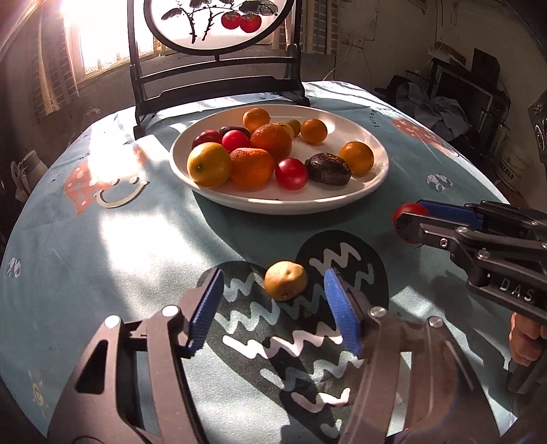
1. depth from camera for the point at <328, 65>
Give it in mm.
902 millimeters
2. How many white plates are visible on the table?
One white plate
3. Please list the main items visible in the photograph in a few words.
Plate, assorted fruit, tablecloth, chair, grippers
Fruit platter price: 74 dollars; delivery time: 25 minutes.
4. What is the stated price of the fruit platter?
The stated price of the fruit platter is 74 dollars.
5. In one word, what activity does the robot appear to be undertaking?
Grasping
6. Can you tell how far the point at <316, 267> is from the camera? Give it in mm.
156 millimeters
